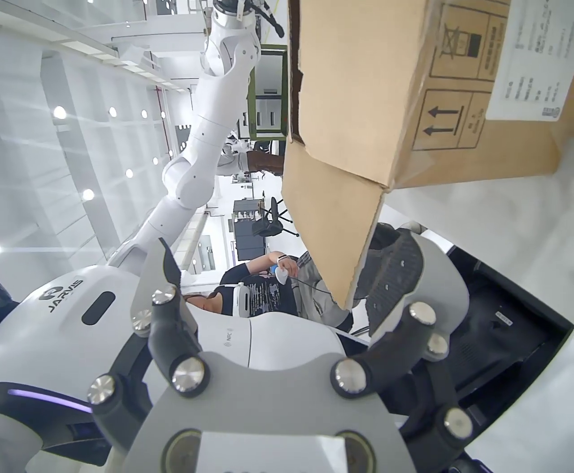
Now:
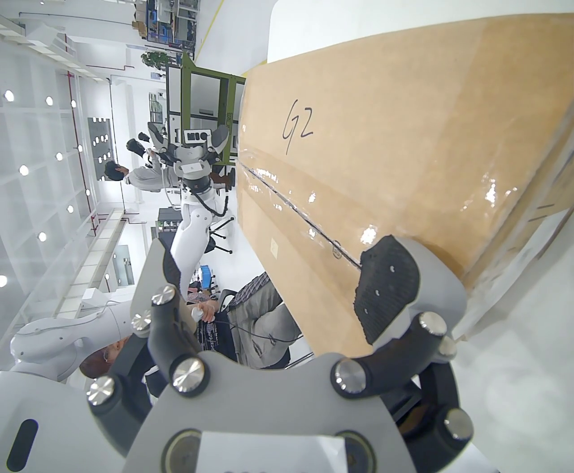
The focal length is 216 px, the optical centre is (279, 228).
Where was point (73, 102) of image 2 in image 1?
[163, 113]
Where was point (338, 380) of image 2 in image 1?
on the gripper
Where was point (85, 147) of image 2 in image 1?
[174, 152]
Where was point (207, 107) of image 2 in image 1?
[271, 86]
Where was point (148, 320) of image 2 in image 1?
on the gripper
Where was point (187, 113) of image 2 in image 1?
[252, 96]
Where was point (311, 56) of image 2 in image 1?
out of view
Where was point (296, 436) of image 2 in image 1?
on the gripper
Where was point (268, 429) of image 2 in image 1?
on the gripper
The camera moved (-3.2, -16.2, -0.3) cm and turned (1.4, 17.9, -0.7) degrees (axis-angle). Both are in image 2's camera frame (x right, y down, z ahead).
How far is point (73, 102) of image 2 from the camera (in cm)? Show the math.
Match in image 1: (163, 113)
Lens distortion: too large to triangulate
Estimated depth ≈ 491.1 cm
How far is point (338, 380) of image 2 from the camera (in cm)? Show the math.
Match in image 1: it moves with the camera, so can't triangulate
Estimated depth ≈ 5.4 cm
